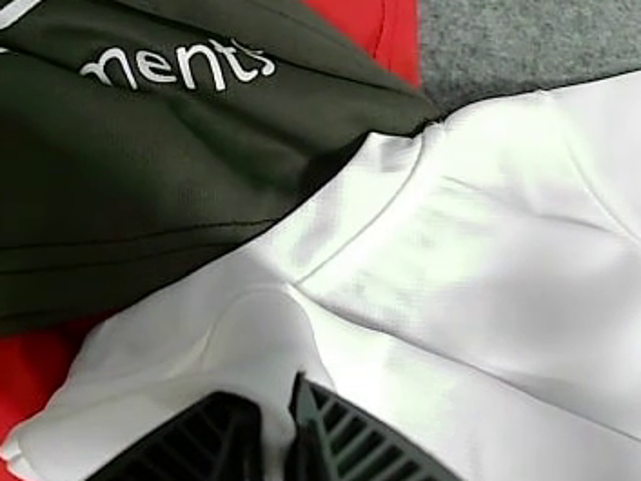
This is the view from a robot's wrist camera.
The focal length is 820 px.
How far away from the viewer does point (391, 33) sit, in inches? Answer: Somewhere near 11.2 inches.
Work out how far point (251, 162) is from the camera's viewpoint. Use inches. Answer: 9.4 inches from the camera.
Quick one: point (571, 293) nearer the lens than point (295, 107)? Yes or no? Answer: No
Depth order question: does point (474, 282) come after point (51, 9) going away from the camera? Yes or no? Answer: Yes
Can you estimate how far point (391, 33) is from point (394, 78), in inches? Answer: They're about 1.3 inches apart.
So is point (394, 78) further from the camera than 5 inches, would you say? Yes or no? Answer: Yes
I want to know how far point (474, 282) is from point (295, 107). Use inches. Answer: Close to 3.3 inches.
